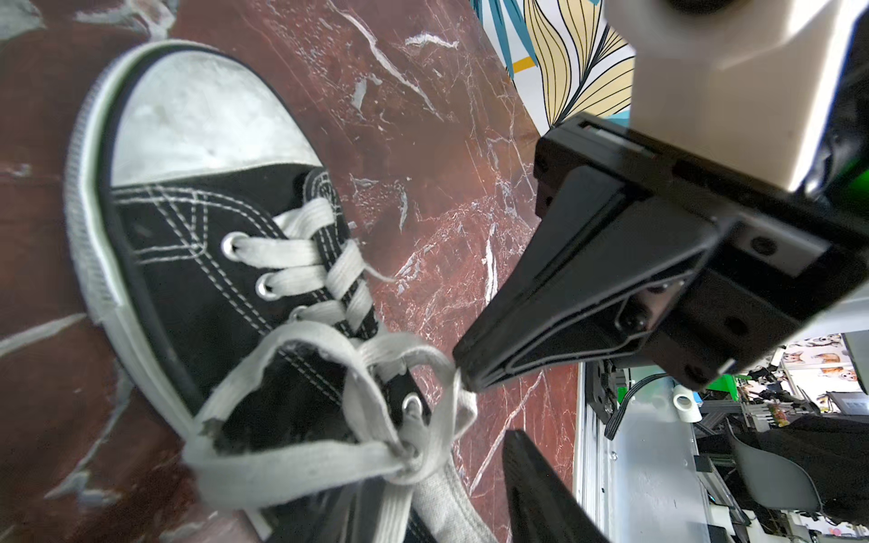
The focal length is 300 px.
What move in the plane normal to the approach direction makes the tool tip face the white toe cap head-on?
1) left by 8.1 centimetres; up by 8.6 centimetres
2) right by 8.1 centimetres; up by 8.6 centimetres
3) right by 8.1 centimetres; down by 8.6 centimetres
4) left by 8.1 centimetres; down by 8.6 centimetres
1)
